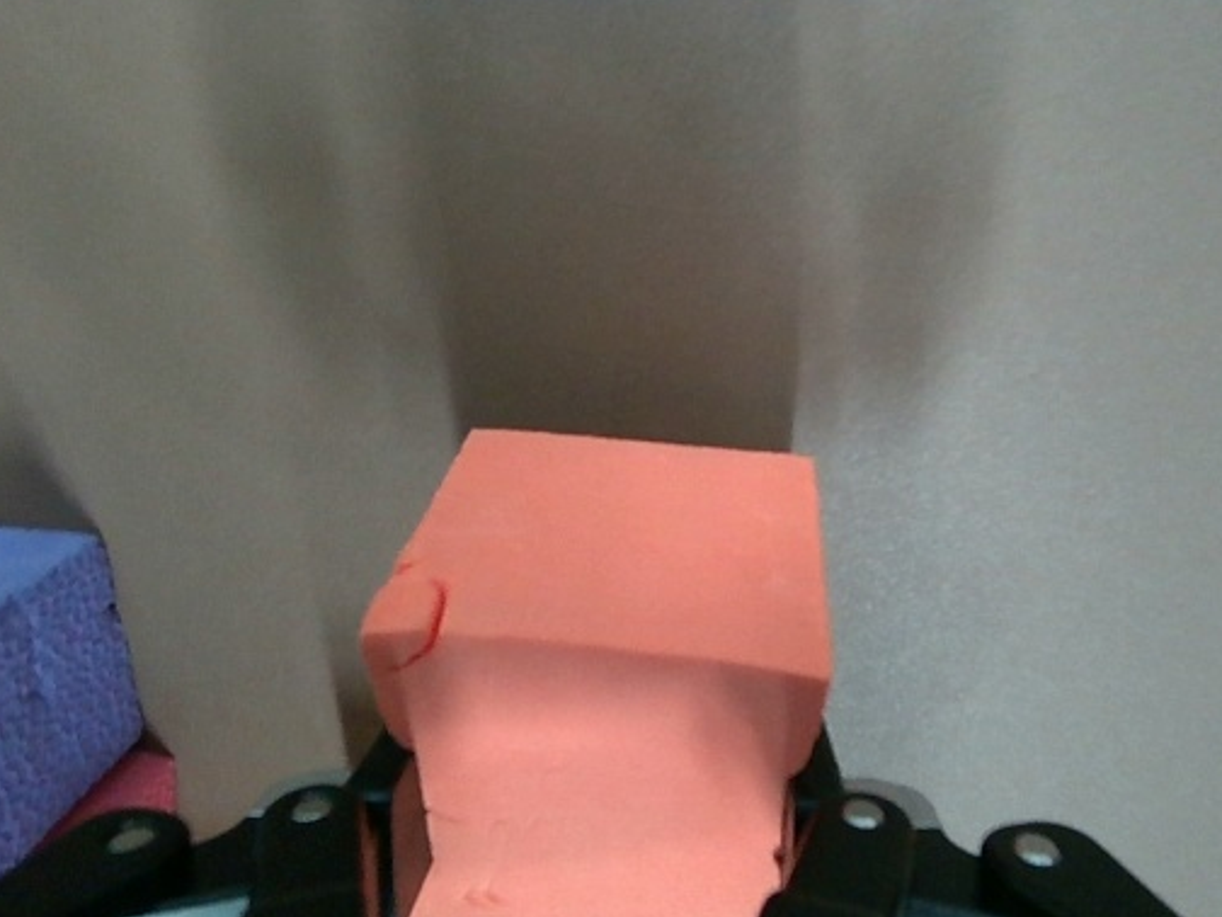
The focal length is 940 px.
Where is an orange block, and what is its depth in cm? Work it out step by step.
Position in the image: (597, 636)
Edge pixels: (372, 680), (821, 719)
Size in pixels = √((821 − 372)² + (719 − 680)²) = 451 px
True size ≈ 5.9 cm
Distance from the camera = focal length × true size ÷ size in pixels = 940 × 5.9 ÷ 451 = 12.3 cm
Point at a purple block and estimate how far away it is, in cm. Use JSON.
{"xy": [15, 709], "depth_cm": 19.9}
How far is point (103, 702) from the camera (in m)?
0.224
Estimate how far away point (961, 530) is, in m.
0.192
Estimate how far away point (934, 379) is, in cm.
18.1
